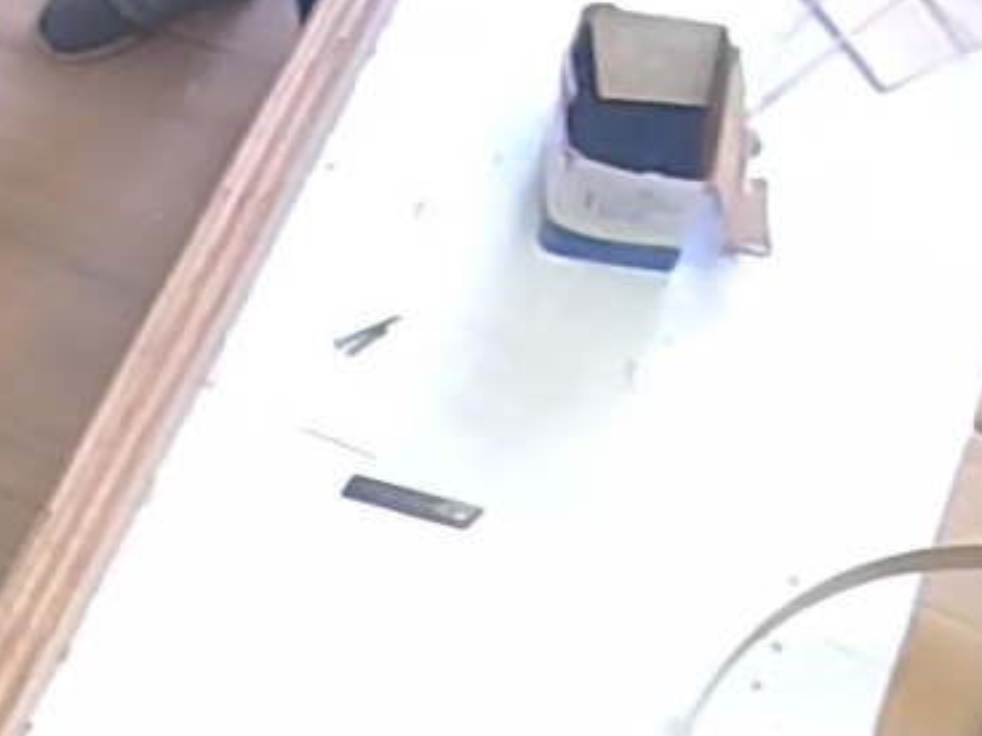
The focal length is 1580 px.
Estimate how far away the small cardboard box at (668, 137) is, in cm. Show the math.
Edges: (655, 14), (655, 272)
Physical span ≈ 16.5 cm
Span in pixels = 272 - 14 = 258 px
Depth = focal length * physical span / span in pixels = 1580 * 16.5 / 258 = 101.0 cm
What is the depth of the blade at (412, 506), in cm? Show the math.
Edges: (344, 484), (477, 521)
Physical span ≈ 8.4 cm
Span in pixels = sqrt((477 - 344)^2 + (521 - 484)^2) = 138 px
Depth = focal length * physical span / span in pixels = 1580 * 8.4 / 138 = 96.2 cm
